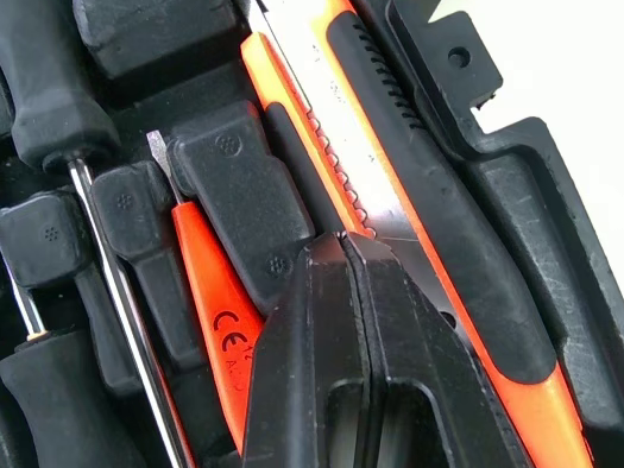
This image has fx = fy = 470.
Tell me the distance between the camera and the spot at pixel (51, 76).
Answer: Maybe 4.0 inches.
Tell me the distance between the camera and the spot at pixel (536, 145).
Answer: Maybe 3.8 inches.
Tell me the distance between the camera and the spot at pixel (317, 195).
Answer: Maybe 4.1 inches.
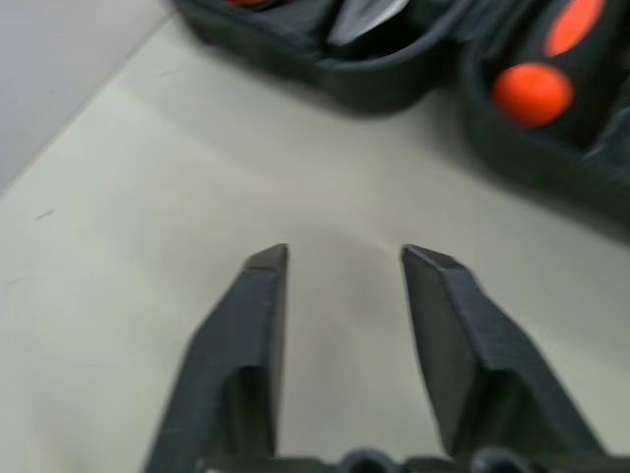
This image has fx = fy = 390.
Tell me the distance between the camera and the spot at pixel (184, 30).
Answer: Maybe 7.6 inches.
Tell me the distance between the camera and the spot at pixel (504, 325).
Answer: Maybe 2.6 inches.
Tell me the distance between the camera and the spot at pixel (464, 299).
Answer: Maybe 2.8 inches.
